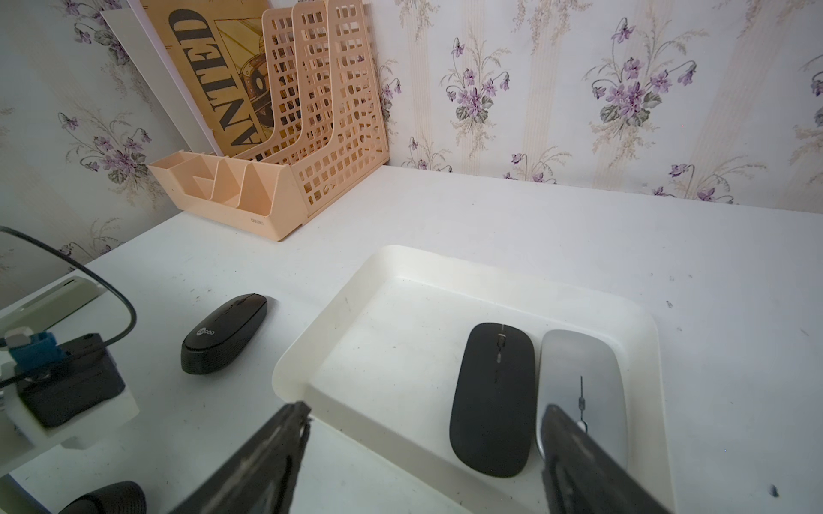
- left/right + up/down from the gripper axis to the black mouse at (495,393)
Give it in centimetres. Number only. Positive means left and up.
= -6.1, -9.9
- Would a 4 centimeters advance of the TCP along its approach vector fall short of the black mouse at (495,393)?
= yes
